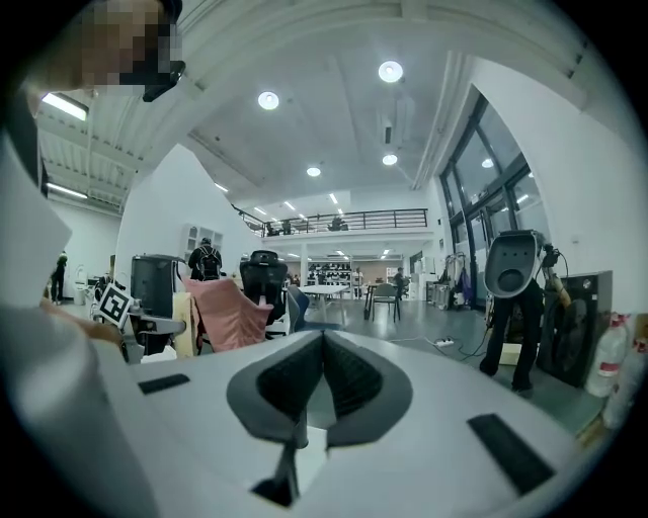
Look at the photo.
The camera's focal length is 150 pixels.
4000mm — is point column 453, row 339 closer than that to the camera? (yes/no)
Yes.

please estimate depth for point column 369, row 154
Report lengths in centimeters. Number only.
502.8

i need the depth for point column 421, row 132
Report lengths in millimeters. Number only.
3449

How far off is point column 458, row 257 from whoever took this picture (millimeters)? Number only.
3228

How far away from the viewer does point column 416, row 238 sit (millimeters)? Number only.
5151

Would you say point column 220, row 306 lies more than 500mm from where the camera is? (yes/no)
Yes.

